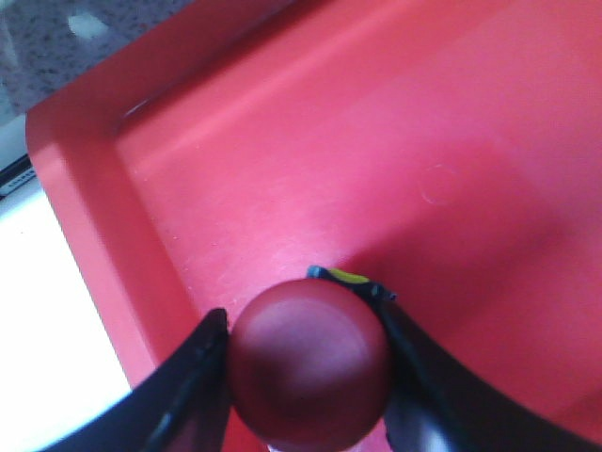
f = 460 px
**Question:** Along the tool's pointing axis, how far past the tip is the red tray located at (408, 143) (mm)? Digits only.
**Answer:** 96

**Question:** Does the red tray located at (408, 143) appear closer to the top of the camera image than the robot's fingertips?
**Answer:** yes

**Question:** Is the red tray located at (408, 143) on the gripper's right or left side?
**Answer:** right

